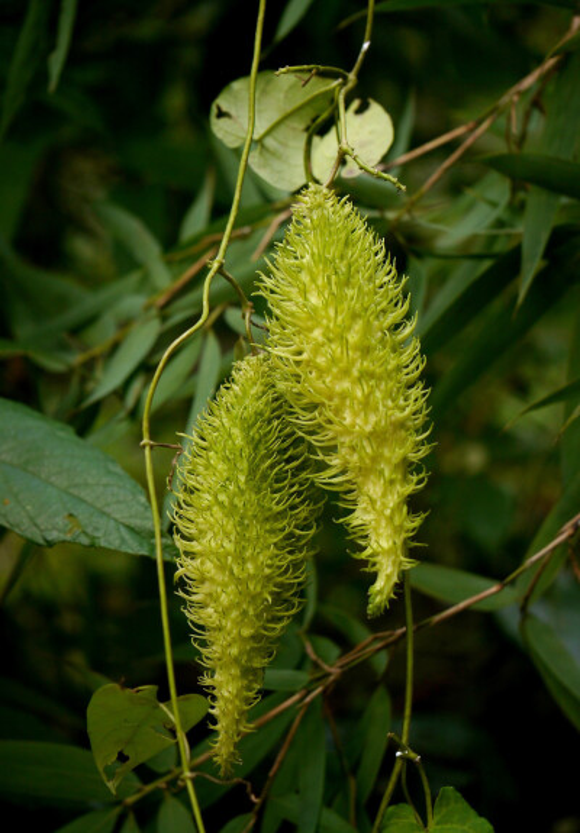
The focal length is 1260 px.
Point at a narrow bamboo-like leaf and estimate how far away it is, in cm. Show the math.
Position in the image: (373, 741)
Edges: (363, 803), (382, 685)
Size in the image = sqrt((382 - 363)^2 + (803 - 685)^2) = 120 px
Physical size ≈ 3.2 cm
Distance from the camera = focal length * physical size / size in the image = 1260 * 3.2 / 120 = 33.6 cm
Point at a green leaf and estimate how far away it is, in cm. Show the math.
Position in the image: (273, 122)
Edges: (263, 177), (283, 76)
Size in the image = sqrt((283 - 263)^2 + (177 - 76)^2) = 103 px
Physical size ≈ 2.6 cm
Distance from the camera = focal length * physical size / size in the image = 1260 * 2.6 / 103 = 31.8 cm
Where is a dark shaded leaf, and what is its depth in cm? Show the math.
Position in the image: (134, 727)
Edges: (93, 748), (200, 696)
Size in the image = sqrt((200 - 93)^2 + (748 - 696)^2) = 119 px
Physical size ≈ 2.6 cm
Distance from the camera = focal length * physical size / size in the image = 1260 * 2.6 / 119 = 27.5 cm
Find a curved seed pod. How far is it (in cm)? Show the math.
Position in the image: (353, 374)
Edges: (312, 186), (390, 597)
Size in the image = sqrt((390 - 312)^2 + (597 - 186)^2) = 418 px
Physical size ≈ 8.4 cm
Distance from the camera = focal length * physical size / size in the image = 1260 * 8.4 / 418 = 25.3 cm
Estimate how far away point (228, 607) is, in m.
0.256
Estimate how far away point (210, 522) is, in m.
0.258
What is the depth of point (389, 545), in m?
0.246
